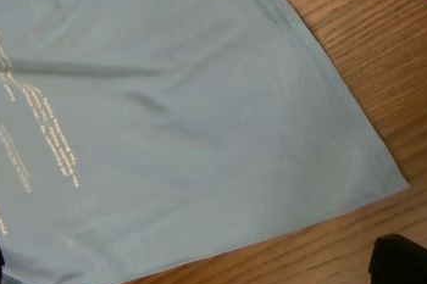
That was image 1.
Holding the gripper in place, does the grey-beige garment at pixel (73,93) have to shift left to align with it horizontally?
No
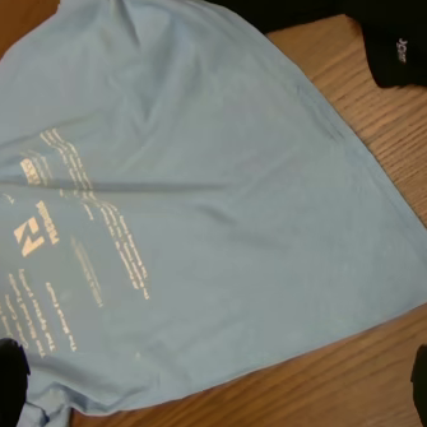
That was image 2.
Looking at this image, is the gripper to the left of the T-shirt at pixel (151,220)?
No
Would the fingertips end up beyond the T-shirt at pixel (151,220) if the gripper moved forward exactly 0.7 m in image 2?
Yes
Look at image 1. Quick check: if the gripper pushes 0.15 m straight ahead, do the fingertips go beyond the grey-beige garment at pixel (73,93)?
No
